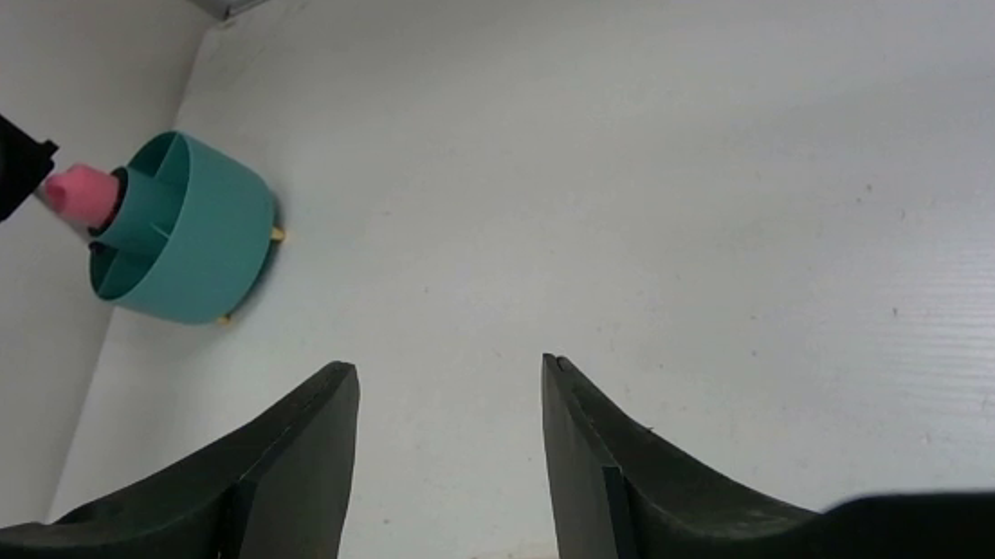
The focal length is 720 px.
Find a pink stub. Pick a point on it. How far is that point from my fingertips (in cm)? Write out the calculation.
Where the fingertips would meet: pixel (449, 375), depth ≈ 14.9 cm
Pink stub: pixel (83, 192), depth ≈ 51.2 cm
Ahead = object depth - fingertip depth = 51.2 - 14.9 = 36.3 cm
Right of the fingertips ≈ -27.7 cm
Down from the fingertips ≈ -8.5 cm
Straight-line distance = sqrt(ahead^2 + right^2 + down^2) = sqrt(36.3^2 + (-27.7)^2 + (-8.5)^2) = 46.4 cm
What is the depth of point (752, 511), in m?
0.07
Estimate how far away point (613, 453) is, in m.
0.09
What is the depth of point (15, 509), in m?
0.69
